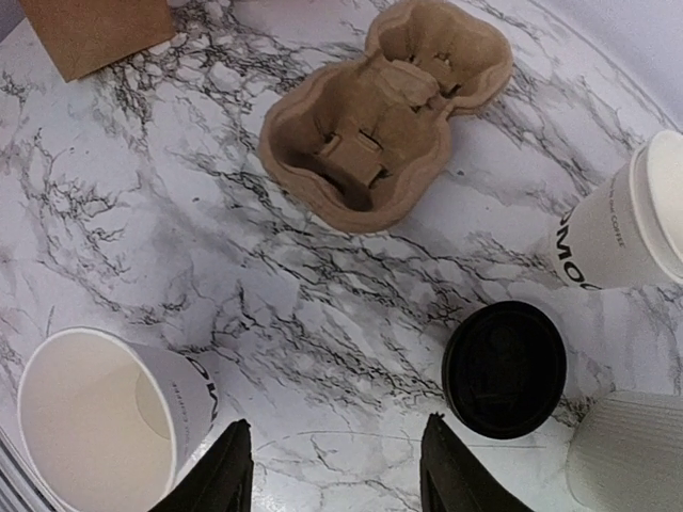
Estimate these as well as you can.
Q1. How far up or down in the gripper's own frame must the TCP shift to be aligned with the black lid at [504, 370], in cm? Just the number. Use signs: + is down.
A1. 8.1

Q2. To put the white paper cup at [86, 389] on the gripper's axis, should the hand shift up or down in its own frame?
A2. down

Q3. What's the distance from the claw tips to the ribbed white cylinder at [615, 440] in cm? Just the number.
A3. 22.8

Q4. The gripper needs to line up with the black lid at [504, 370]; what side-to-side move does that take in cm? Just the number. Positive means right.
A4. 11.5

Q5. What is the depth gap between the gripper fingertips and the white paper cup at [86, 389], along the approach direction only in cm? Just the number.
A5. 5.3

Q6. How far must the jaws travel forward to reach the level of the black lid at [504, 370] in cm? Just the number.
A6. 10.3

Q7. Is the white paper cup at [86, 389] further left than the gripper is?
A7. yes

